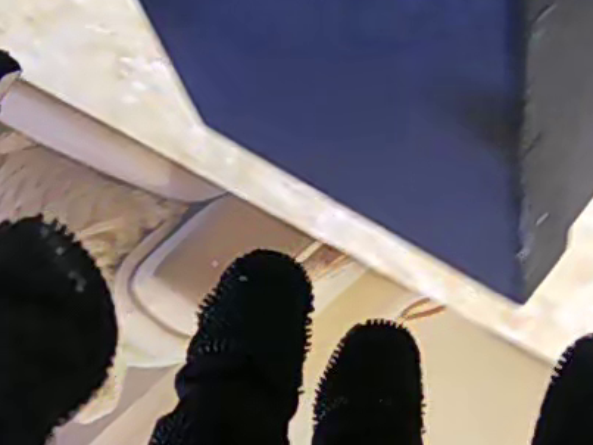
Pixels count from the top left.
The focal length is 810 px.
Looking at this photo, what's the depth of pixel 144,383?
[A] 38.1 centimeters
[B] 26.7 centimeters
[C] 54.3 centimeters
C
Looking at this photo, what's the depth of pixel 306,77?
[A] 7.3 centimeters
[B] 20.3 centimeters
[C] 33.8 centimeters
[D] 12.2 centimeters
B
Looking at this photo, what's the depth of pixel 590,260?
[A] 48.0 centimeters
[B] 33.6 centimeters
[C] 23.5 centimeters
B
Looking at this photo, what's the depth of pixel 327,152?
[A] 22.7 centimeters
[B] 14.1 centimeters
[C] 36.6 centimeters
A
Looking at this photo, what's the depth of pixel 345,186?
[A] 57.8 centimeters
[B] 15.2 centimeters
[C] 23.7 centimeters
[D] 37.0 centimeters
C
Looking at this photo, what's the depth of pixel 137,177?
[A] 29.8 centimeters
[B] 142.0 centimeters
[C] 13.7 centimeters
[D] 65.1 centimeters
D
